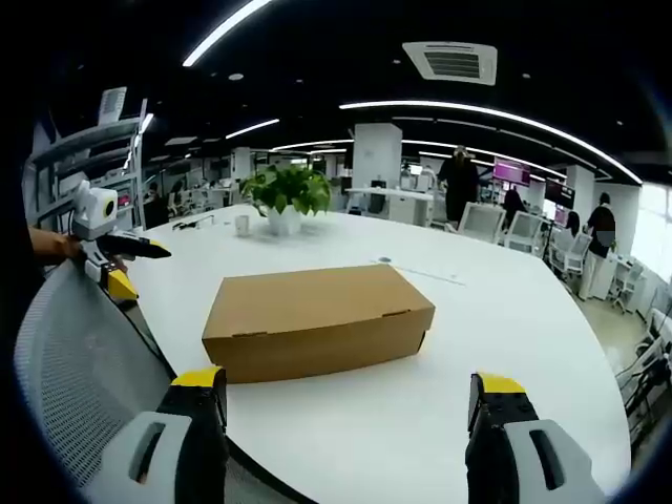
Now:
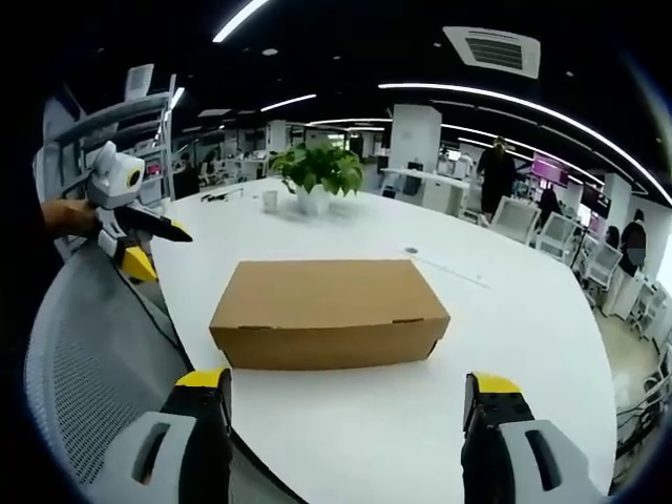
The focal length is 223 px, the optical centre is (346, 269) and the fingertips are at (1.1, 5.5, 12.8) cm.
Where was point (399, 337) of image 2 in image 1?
[389, 332]
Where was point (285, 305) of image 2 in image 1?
[275, 311]
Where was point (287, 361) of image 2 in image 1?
[281, 368]
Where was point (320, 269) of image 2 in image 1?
[304, 278]
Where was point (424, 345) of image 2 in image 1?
[414, 339]
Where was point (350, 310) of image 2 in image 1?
[340, 309]
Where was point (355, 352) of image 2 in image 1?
[347, 352]
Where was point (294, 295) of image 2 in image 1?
[283, 302]
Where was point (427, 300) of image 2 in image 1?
[410, 295]
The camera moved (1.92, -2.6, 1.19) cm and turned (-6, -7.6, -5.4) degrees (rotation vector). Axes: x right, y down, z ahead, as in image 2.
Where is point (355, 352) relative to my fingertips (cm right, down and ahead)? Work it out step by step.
Match in image 1: (347, 352)
Lens distortion: small
With the camera's turn undone = (347, 352) rotated by (6, 7.6, 5.4) degrees = (370, 328)
Shift in y = 328 - 352 = -24 px
Pixels from centre = 328 - 269 = 59 px
Depth = (focal length * move down - pixels from centre * move ahead) / shift = (223 * (-2.6) - 59 * 1.19) / (-24) = (-579.8 - 70.21) / (-24) = -650.01 / (-24) = 27.1 cm
Right of the camera: about 1.2 cm
Down from the camera: about 10.6 cm
From the fingertips = (right, down, depth) - fingertips = (1.2, 10.6, 27.1) - (1.1, 5.5, 12.8) = (0.1, 5.1, 14.3) cm
Would the fingertips close on that exact spot? no
